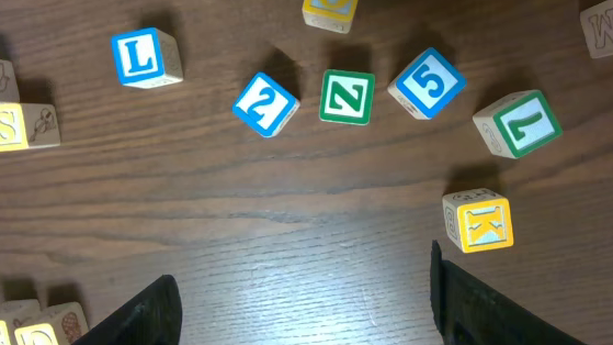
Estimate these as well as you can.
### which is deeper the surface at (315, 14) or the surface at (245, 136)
The surface at (245, 136), by depth.

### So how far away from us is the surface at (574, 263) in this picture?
I'd say 245 mm.

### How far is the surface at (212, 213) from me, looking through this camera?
Its depth is about 257 mm.

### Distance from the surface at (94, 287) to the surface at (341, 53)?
I get 255 mm.

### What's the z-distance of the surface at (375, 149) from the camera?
That's 243 mm.

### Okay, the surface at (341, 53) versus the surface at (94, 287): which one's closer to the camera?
The surface at (341, 53) is closest.

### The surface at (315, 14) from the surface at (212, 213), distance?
They're about 151 mm apart.

